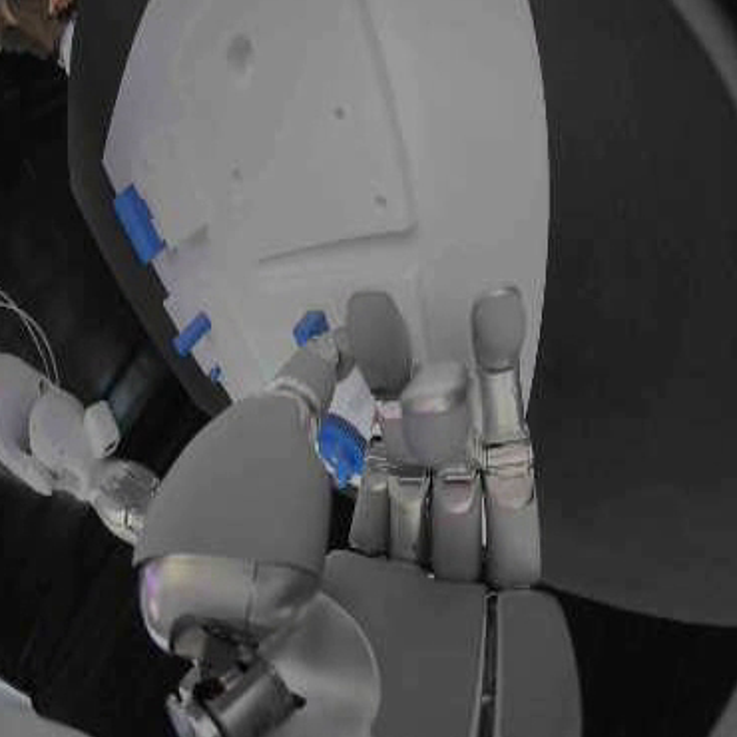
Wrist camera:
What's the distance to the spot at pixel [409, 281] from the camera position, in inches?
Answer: 4.4 in
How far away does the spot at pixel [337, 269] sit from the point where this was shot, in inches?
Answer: 5.4 in
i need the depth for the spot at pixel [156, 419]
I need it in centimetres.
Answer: 101.2 cm
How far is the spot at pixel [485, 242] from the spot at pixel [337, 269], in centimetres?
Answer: 7.4 cm
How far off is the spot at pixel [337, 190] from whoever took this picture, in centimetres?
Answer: 10.4 cm
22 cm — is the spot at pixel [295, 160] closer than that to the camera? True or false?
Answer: true
